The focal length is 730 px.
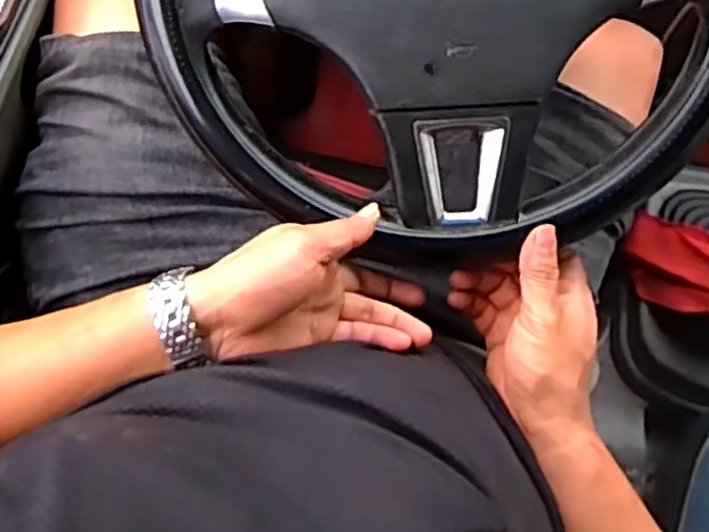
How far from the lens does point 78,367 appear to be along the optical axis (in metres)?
0.42

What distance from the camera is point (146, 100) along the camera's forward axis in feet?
1.91

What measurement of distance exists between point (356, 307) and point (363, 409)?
0.307 ft

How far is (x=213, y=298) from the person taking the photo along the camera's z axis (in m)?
0.42

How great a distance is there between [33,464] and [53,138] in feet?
1.15

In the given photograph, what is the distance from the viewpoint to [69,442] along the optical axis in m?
0.34

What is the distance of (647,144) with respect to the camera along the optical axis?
1.644 feet

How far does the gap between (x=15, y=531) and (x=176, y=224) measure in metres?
0.33

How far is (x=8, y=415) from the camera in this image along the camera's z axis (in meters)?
0.41

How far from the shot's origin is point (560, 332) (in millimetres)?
488

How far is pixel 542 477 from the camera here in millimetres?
494

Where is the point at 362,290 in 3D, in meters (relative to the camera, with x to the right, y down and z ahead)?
(0.003, 0.013, 0.517)

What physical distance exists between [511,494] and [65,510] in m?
0.26

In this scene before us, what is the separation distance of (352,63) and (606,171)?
18.9 cm

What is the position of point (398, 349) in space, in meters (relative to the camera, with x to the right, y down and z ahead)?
(0.025, 0.049, 0.485)

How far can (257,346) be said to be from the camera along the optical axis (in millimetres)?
447

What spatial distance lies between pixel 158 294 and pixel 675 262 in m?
0.53

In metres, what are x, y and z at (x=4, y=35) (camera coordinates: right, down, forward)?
(-0.295, -0.192, 0.558)
